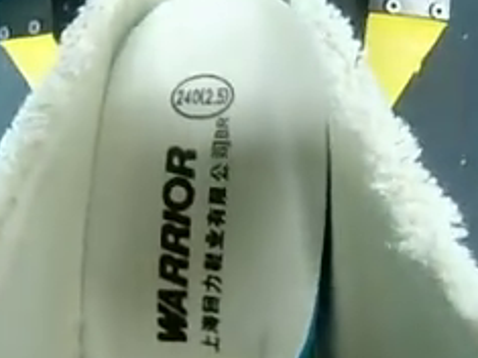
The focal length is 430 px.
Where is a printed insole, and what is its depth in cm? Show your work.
Position in the image: (206, 220)
Endpoints: (89, 216), (322, 238)
Apparent size = sqrt((322 - 89)^2 + (238 - 216)^2) = 234 px
Actual size ≈ 5.5 cm
Depth = focal length * actual size / apparent size = 430 * 5.5 / 234 = 10.1 cm
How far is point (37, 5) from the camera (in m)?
0.089
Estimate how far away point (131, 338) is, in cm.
9.9
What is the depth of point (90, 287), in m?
0.098
